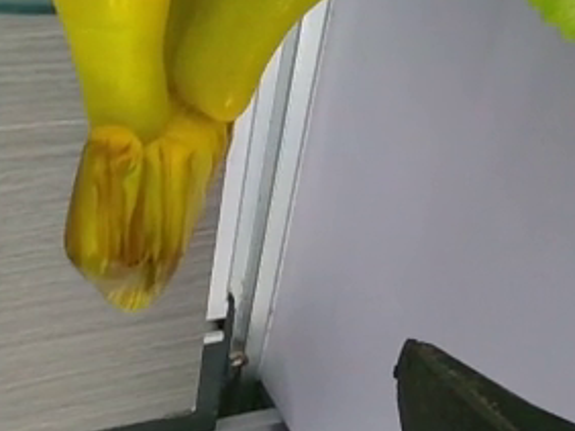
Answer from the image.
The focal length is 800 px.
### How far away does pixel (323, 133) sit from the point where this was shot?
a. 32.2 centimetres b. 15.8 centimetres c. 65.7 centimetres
a. 32.2 centimetres

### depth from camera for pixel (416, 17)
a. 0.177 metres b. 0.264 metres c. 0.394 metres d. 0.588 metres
b. 0.264 metres

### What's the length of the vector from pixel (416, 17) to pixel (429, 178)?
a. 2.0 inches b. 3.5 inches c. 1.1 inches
a. 2.0 inches

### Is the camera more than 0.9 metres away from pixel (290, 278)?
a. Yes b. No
b. No

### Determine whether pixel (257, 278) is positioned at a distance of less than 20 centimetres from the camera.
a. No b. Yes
a. No

